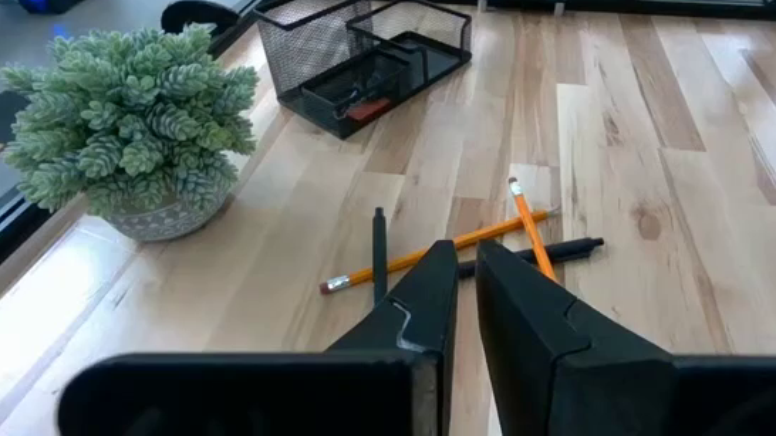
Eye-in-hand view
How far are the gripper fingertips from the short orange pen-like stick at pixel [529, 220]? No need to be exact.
About 0.24 m
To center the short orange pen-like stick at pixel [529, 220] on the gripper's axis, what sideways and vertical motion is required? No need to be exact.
Right: 0.06 m and down: 0.09 m
